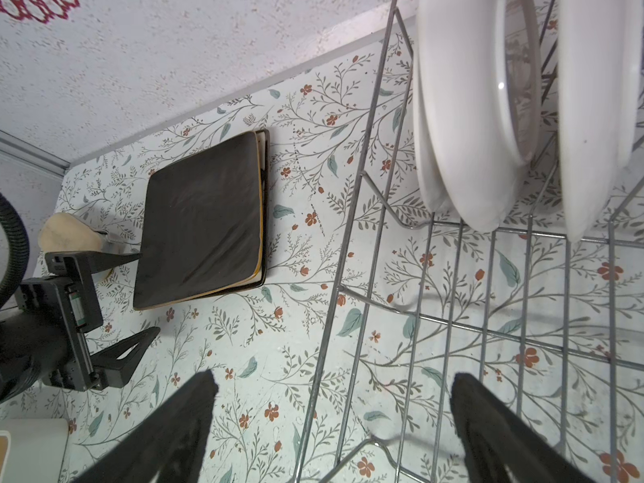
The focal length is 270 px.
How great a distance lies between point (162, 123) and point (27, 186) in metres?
0.384

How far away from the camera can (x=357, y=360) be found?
22.5 cm

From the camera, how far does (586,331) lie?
0.200 m

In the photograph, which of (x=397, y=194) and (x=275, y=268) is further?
(x=275, y=268)

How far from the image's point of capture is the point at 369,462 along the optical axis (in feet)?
0.787

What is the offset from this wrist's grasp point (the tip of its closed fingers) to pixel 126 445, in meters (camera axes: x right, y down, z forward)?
(-0.049, -0.004, -0.029)

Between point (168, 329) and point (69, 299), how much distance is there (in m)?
0.138

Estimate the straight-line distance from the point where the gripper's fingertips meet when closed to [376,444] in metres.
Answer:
0.192

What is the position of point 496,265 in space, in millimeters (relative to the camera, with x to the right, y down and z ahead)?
(159, 21, 238)

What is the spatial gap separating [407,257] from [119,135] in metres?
0.655

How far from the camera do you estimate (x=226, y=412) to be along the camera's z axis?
12.18 inches

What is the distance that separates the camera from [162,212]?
412 millimetres

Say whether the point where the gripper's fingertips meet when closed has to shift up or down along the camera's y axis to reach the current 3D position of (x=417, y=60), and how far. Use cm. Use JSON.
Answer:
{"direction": "up", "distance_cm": 13.3}

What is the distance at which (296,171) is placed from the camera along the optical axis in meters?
0.365

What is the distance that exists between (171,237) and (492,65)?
40.2 centimetres

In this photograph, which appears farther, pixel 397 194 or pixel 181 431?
pixel 397 194

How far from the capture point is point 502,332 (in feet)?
0.731

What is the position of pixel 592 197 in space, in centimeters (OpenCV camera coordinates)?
(13.7, -2.1, 12.9)

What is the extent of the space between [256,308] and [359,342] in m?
0.153

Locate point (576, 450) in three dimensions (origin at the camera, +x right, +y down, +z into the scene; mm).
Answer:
(182, 140, 187)

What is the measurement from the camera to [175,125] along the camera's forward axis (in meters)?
0.510

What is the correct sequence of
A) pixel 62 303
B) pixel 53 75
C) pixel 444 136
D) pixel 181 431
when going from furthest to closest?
pixel 53 75 → pixel 62 303 → pixel 444 136 → pixel 181 431

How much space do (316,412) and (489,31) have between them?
12.06 inches

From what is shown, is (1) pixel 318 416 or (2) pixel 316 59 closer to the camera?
(1) pixel 318 416

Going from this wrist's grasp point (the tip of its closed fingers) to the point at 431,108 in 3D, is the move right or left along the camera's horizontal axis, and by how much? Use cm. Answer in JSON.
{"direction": "right", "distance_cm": 5.1}

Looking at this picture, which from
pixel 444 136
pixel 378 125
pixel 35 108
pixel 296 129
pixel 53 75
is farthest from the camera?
pixel 35 108

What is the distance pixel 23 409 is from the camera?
1.504ft
